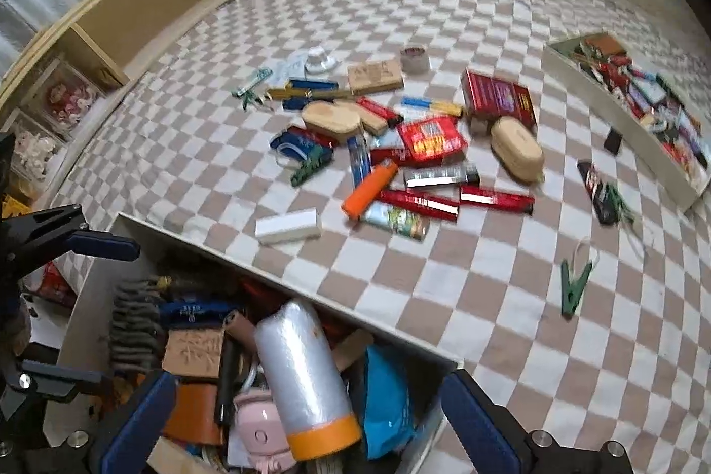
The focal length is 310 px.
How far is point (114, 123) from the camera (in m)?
0.549
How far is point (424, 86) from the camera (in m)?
0.348
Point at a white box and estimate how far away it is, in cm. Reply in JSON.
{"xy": [83, 350], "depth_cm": 26.0}
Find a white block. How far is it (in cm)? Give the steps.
Pixel: (300, 224)
Endpoints: (255, 233), (318, 221)
Size in the image = √((318 - 255)² + (233 - 221)²) = 64 px
Actual size ≈ 6.6 cm
Depth = focal length × actual size / size in the image = 310 × 6.6 / 64 = 32.0 cm
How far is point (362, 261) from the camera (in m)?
0.289
